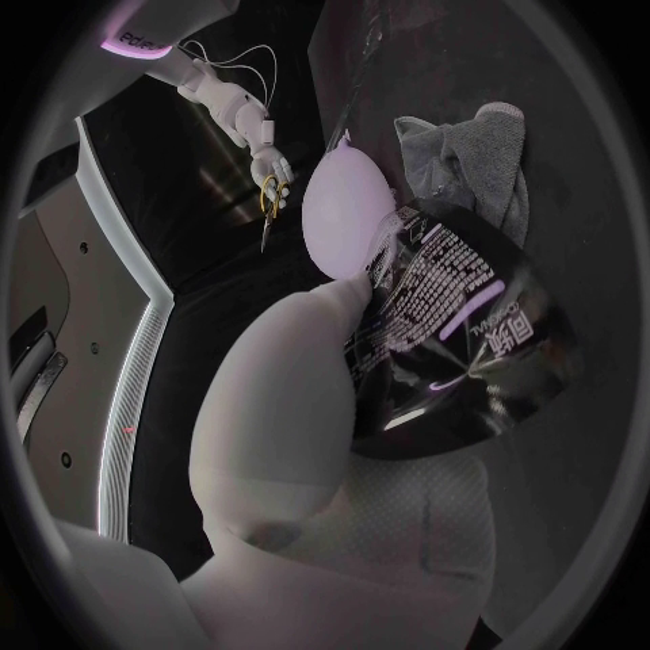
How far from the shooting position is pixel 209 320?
3.726 feet

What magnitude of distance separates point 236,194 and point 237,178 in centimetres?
9.8

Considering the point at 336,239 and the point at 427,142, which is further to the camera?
the point at 336,239

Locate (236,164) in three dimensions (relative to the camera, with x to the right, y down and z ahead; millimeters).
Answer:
(-601, -859, 960)

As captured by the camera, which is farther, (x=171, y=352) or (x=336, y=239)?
(x=171, y=352)

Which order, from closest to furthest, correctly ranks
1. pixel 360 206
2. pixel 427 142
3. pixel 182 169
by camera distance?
1. pixel 427 142
2. pixel 360 206
3. pixel 182 169

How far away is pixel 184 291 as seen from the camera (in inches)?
55.37

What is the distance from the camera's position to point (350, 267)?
257mm

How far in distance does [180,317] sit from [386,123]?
1706mm

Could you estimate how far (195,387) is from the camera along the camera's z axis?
0.877 metres

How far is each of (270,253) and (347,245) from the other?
120.0 centimetres

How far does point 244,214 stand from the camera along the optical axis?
3.941 ft

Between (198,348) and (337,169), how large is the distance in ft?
3.989

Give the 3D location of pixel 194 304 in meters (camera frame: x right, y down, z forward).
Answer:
(-1.106, -0.141, 1.297)

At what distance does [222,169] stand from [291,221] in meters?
0.609

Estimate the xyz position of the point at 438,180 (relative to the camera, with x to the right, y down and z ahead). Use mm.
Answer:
(106, -110, 134)

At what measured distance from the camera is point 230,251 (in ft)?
4.451

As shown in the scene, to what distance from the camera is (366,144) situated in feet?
0.962

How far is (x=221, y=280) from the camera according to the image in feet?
4.396

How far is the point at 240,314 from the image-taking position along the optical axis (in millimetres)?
1074

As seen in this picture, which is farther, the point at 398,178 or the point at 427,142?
the point at 398,178

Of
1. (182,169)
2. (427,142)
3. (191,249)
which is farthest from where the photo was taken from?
(191,249)

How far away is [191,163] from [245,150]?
38.8 centimetres
